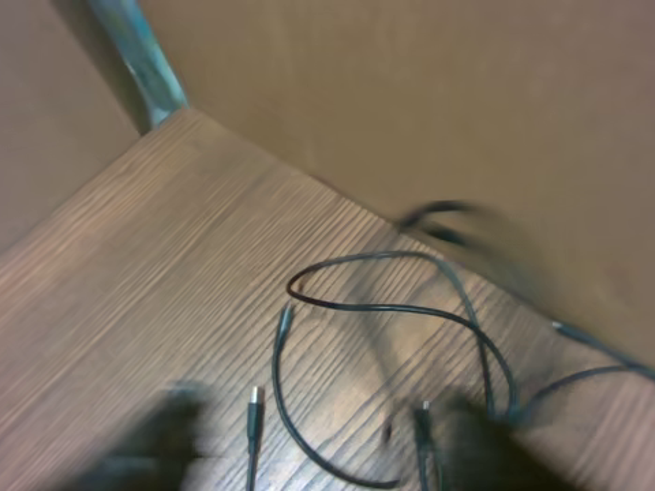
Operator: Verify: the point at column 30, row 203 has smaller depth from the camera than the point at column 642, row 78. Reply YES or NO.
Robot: NO
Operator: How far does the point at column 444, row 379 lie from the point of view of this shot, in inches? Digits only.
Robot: 14.0
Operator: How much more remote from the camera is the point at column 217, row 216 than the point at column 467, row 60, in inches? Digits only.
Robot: 9.1
